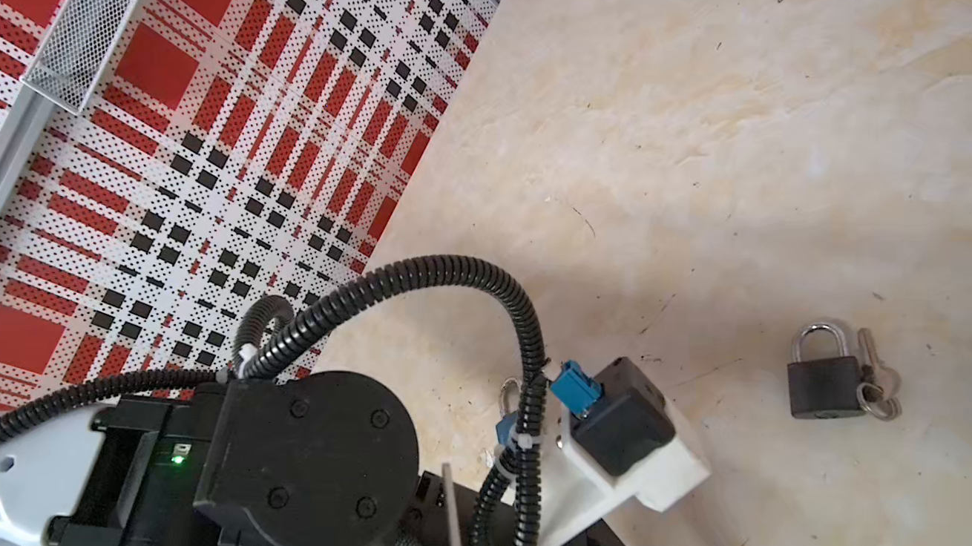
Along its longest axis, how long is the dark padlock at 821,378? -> 5.5 centimetres
